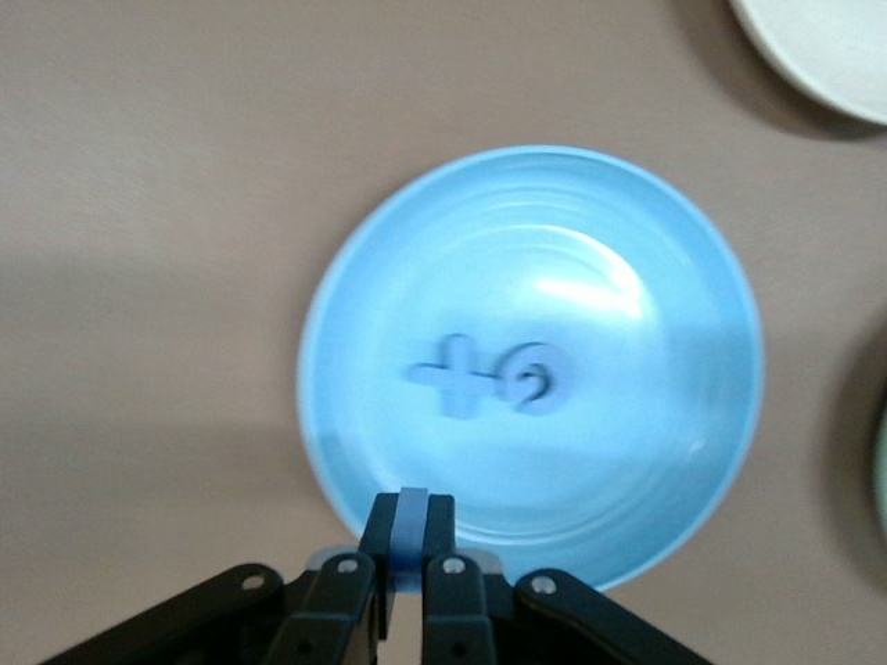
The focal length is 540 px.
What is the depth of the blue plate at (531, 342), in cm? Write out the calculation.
True size ≈ 19.8 cm
Opposite edges: (316, 295), (755, 424)
Size in pixels = √((755 - 316)² + (424 - 295)²) = 458 px
Depth = focal length × true size / size in pixels = 540 × 19.8 / 458 = 23.3 cm
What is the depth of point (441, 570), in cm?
11.7
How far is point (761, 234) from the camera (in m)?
0.257
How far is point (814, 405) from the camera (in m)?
0.271
